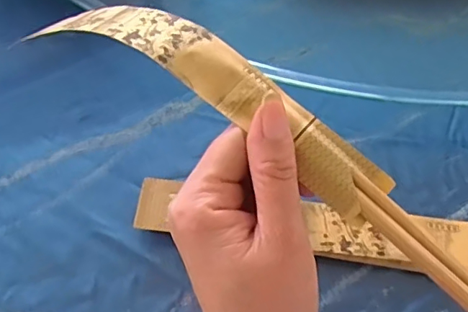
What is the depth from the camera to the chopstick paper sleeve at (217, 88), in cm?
24.4
